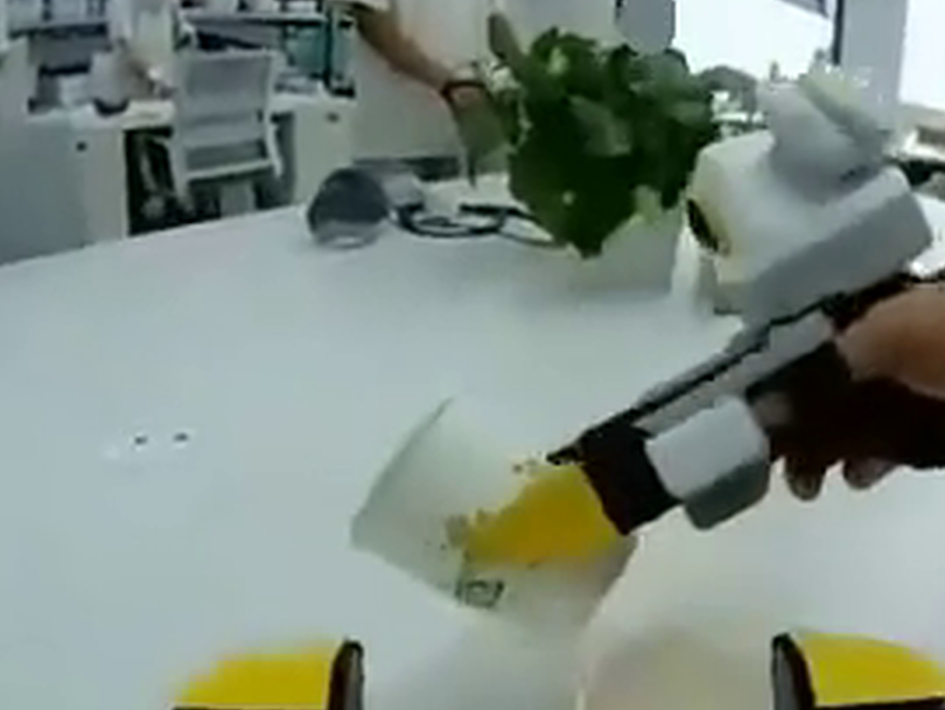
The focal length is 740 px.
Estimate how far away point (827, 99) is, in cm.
22.4
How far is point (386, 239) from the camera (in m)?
1.069
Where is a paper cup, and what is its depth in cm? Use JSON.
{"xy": [456, 470], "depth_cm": 23.9}
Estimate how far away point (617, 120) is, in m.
0.787
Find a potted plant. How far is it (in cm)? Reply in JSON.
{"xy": [603, 124], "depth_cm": 78.0}
